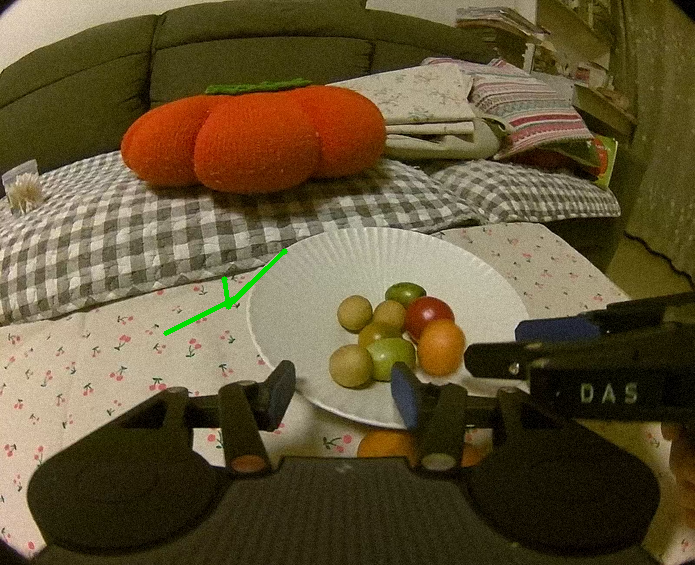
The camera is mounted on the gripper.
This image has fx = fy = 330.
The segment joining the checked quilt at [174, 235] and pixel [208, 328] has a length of 11 centimetres.
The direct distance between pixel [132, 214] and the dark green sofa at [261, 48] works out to 62 centimetres.
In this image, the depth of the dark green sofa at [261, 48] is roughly 62 centimetres.
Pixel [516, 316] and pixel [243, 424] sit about 22 centimetres from each other.
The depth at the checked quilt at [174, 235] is 29 centimetres.
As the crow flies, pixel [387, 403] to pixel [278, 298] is 11 centimetres.
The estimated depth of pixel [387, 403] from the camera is 18 centimetres.
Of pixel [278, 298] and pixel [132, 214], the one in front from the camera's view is pixel [278, 298].
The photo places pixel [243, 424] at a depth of 8 centimetres.
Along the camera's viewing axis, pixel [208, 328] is 25 centimetres out.
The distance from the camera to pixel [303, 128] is 30 centimetres.
